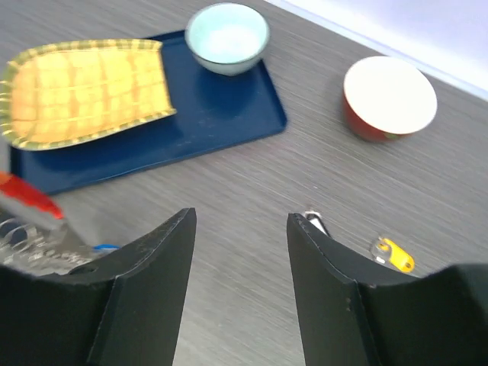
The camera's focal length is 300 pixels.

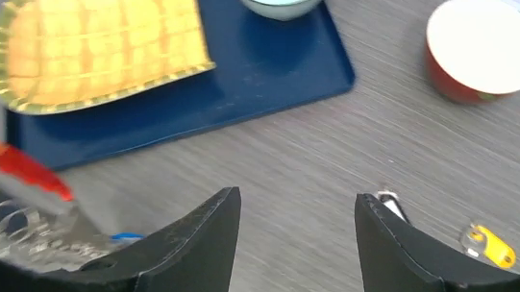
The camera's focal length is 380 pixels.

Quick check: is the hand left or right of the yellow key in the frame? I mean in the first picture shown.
left
